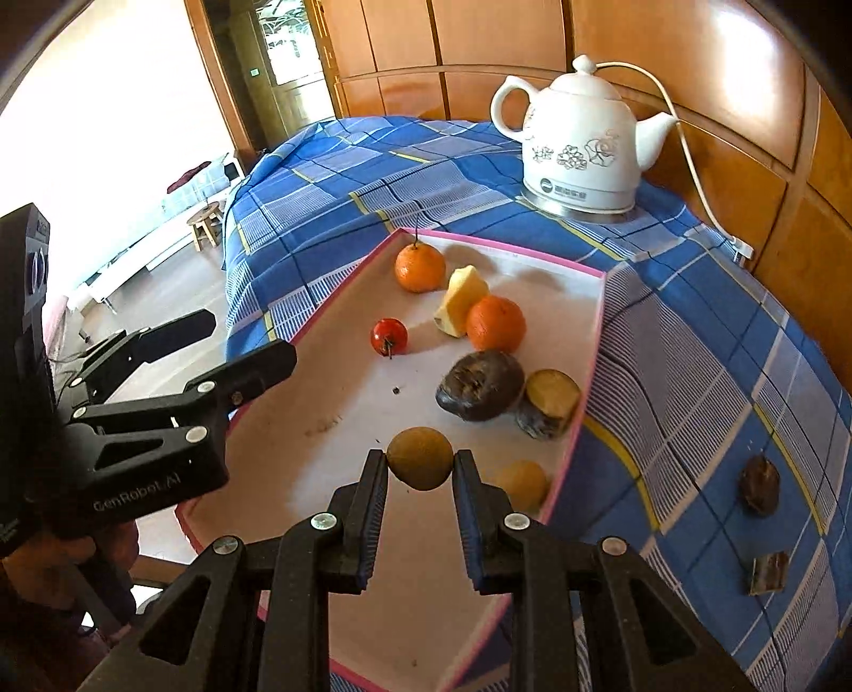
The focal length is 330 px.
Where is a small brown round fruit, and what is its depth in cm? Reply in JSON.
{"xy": [419, 464], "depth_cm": 11.0}
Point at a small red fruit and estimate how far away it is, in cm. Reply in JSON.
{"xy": [389, 336], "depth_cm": 21.5}
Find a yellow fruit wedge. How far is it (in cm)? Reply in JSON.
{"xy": [462, 299], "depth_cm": 21.2}
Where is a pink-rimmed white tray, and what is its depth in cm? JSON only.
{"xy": [592, 339], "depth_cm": 19.2}
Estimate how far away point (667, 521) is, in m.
0.14
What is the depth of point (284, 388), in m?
0.22
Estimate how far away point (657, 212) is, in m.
0.32
